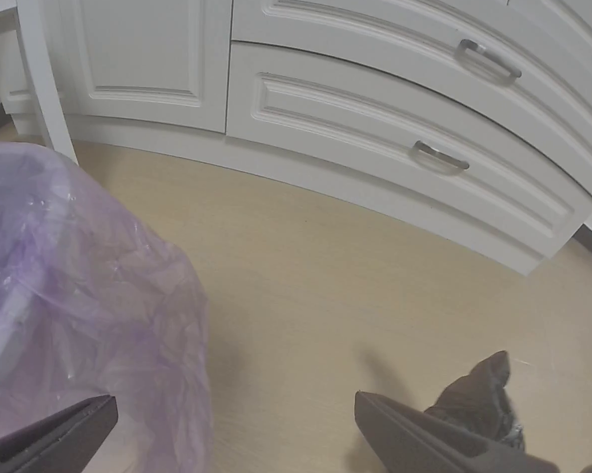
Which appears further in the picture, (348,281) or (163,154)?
(163,154)

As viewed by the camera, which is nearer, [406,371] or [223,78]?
[406,371]

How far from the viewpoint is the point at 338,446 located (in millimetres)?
237

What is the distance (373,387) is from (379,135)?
39.8 cm

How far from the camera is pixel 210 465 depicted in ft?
0.620

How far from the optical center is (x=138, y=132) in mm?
525

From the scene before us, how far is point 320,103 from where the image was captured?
1.439 feet

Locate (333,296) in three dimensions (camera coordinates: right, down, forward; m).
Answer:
(0.057, 0.087, 0.386)

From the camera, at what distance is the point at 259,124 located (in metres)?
0.480

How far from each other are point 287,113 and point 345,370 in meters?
0.425

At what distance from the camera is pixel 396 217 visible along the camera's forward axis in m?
0.569

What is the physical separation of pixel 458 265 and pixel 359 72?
16.14 inches

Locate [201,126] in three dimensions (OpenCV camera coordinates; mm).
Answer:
(-184, -231, 496)

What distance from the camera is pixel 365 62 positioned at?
37.8 centimetres

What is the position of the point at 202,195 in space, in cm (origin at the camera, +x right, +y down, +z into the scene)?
(-17.7, -8.1, 47.8)

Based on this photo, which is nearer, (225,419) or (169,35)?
(225,419)

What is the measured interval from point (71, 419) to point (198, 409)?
22.3 centimetres

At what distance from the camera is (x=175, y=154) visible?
1.840ft

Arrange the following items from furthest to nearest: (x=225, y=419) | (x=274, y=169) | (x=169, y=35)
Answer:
(x=274, y=169) > (x=169, y=35) > (x=225, y=419)

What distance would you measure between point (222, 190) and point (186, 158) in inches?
6.09

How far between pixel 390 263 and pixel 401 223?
0.136 metres

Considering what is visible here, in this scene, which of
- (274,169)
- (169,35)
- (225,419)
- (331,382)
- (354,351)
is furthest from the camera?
(274,169)

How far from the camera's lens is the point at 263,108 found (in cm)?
46.1
